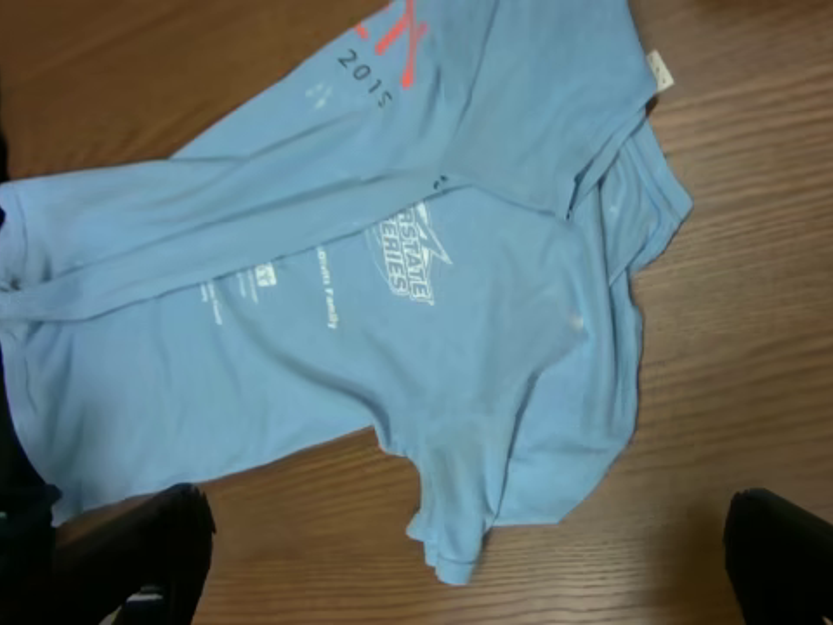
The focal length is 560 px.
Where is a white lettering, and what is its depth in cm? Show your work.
Position in the image: (408, 243)
Edges: (394, 218), (431, 304)
Apparent span = √((431 - 394)² + (304 - 218)²) = 94 px
True span ≈ 7.3 cm
Depth = focal length × true span / apparent span = 560 × 7.3 / 94 = 43.5 cm
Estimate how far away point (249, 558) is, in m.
0.485
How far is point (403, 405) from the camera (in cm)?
43.4
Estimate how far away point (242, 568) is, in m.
0.488
